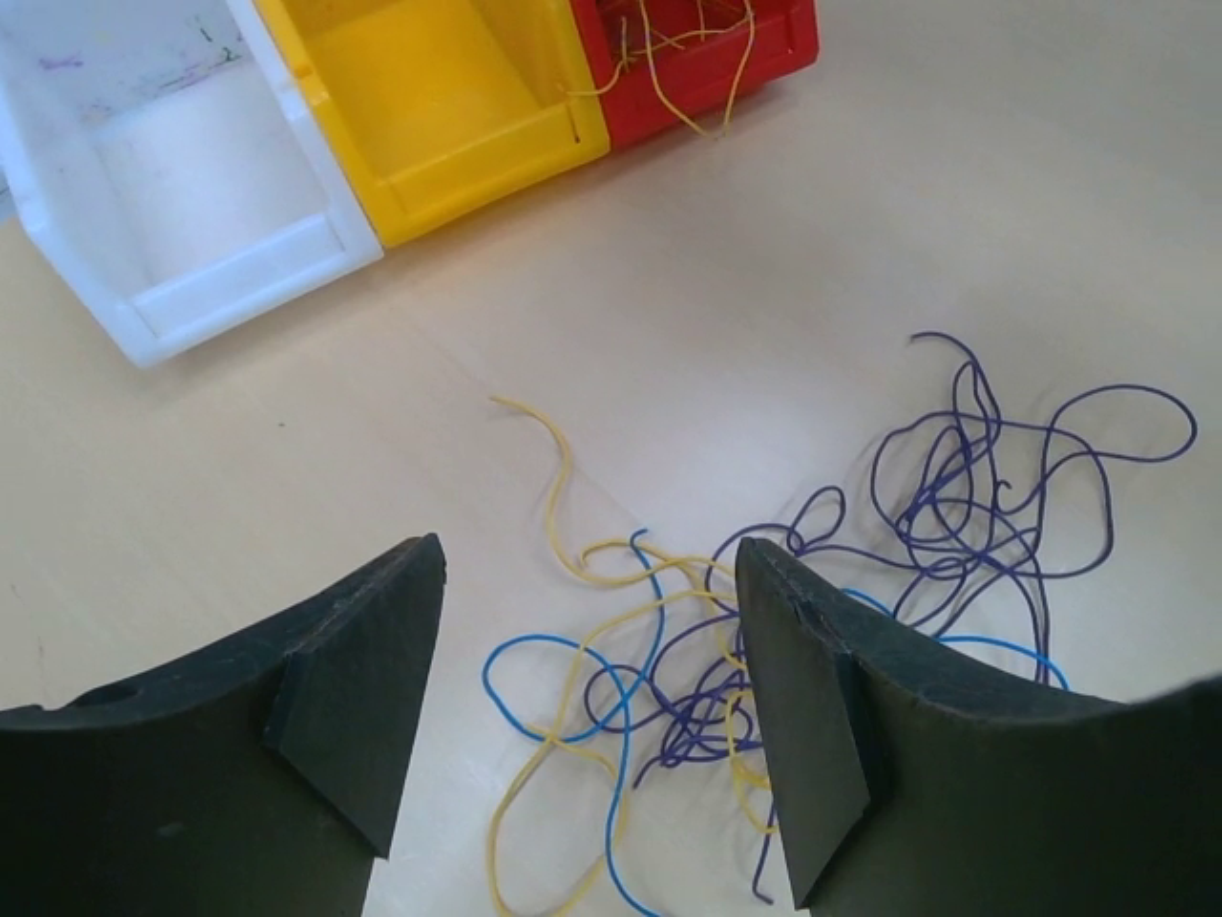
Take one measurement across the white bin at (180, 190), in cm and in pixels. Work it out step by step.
Actual span ~ 12.1 cm
Edge pixels: (19, 214), (290, 79)
Span in the image = sqrt((290 - 19)**2 + (214 - 79)**2) = 303 px
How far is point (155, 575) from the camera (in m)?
0.33
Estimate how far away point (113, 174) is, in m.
0.39
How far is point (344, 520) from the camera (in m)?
0.34
